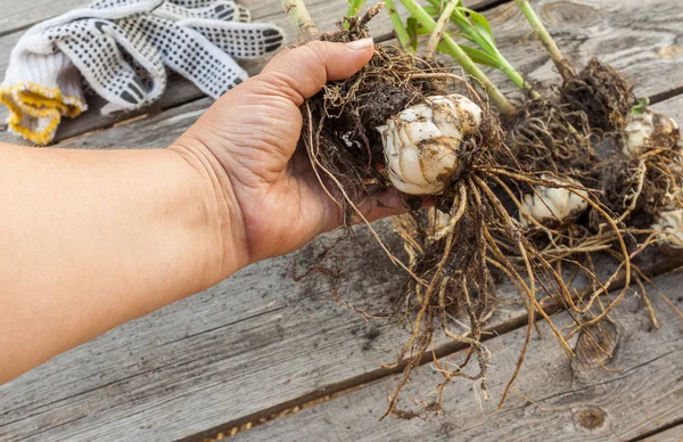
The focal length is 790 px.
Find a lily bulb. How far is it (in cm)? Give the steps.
Pixel: (428, 142)
Edges: (394, 186), (466, 97)
Size in pixels = √((466 - 394)² + (186 - 97)²) = 114 px
True size ≈ 6.0 cm
Distance = focal length · true size / size in pixels = 790 · 6.0 / 114 = 41.6 cm
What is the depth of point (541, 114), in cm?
51.6
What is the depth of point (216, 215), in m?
0.44
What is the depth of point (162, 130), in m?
0.58
